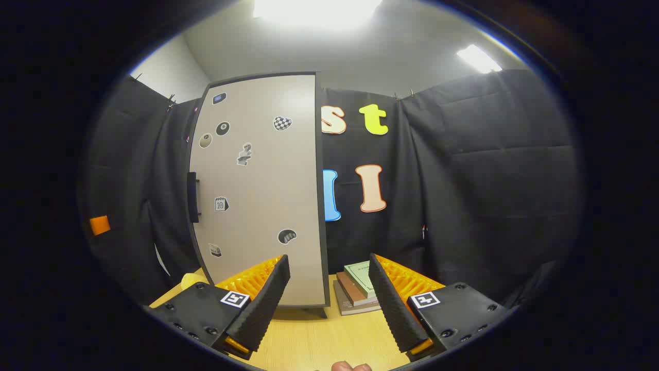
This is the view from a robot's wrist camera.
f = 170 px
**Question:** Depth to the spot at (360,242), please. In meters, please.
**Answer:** 1.081 m

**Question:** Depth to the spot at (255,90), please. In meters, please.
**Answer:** 0.362 m

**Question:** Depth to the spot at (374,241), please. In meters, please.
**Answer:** 1.027 m

